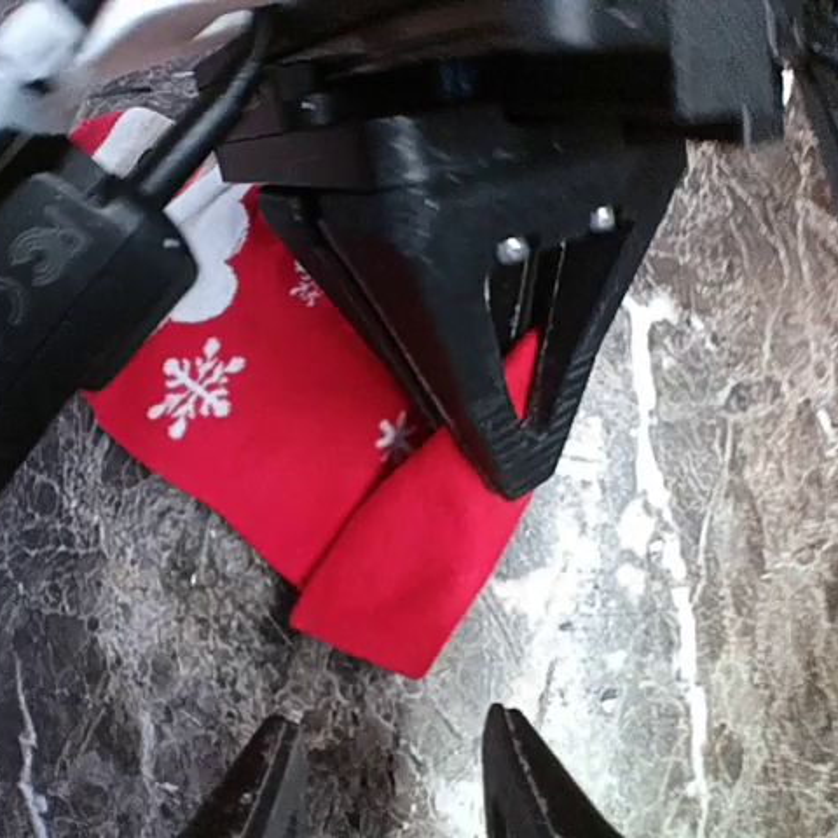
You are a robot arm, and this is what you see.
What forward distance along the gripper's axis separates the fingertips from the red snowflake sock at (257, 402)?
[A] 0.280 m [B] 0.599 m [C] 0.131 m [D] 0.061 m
[D]

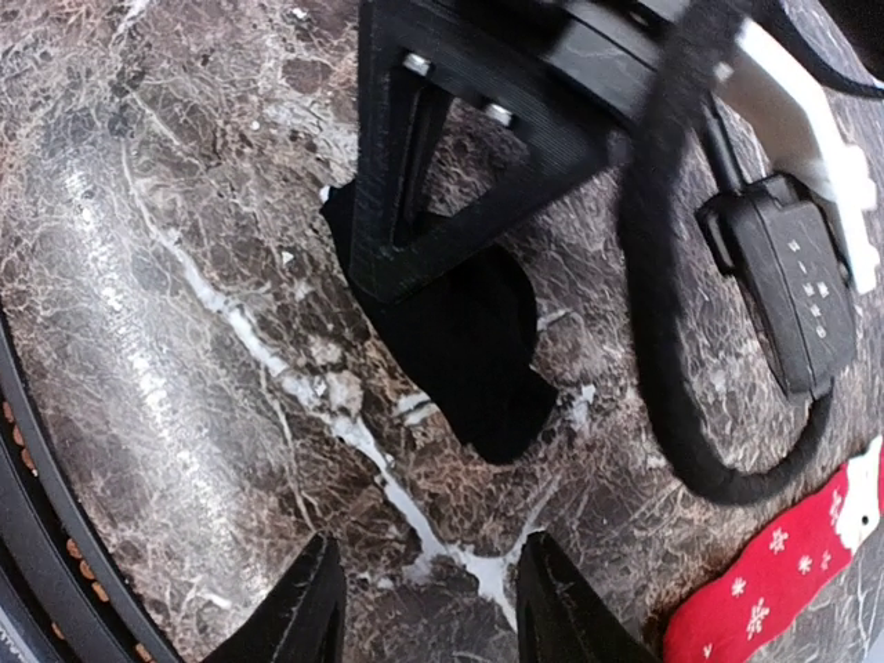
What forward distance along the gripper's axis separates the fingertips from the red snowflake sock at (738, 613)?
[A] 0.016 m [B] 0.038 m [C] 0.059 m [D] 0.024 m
[B]

